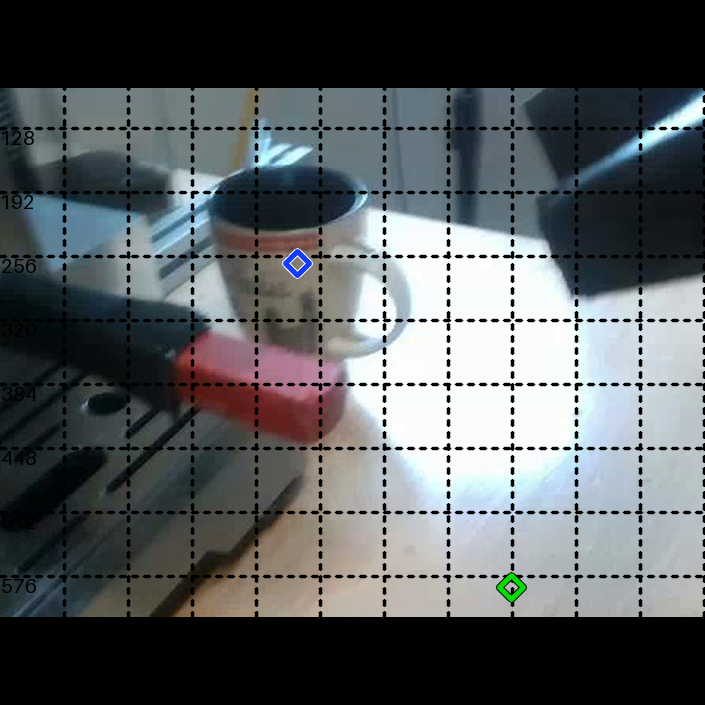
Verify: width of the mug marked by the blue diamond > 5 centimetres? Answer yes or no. Yes.
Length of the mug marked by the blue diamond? About 11.2 centimetres.
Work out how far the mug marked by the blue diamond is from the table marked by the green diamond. That's roughly 18.7 centimetres.
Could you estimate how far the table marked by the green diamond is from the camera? 40.3 centimetres from the camera.
